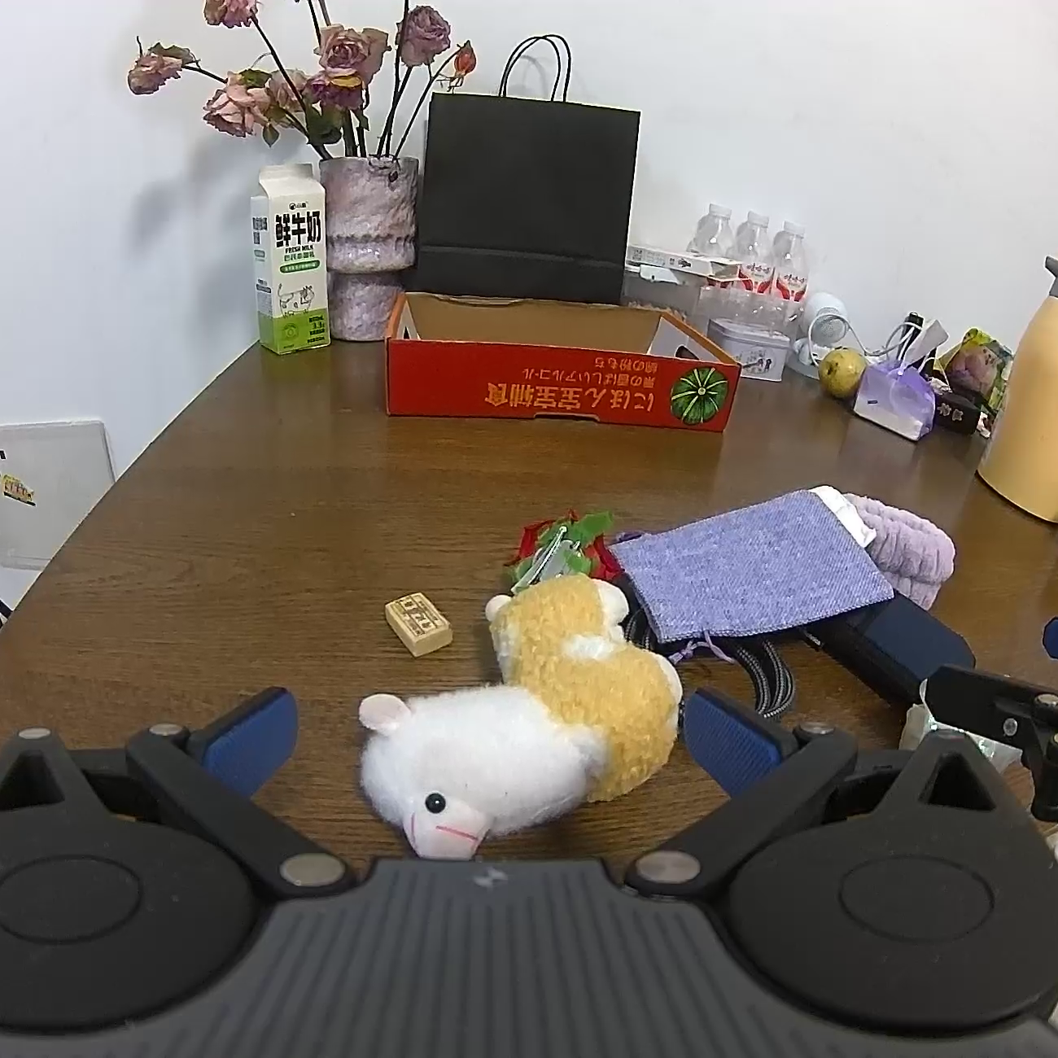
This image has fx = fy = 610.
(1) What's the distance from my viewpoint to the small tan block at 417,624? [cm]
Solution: 29 cm.
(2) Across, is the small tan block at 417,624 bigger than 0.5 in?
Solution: Yes.
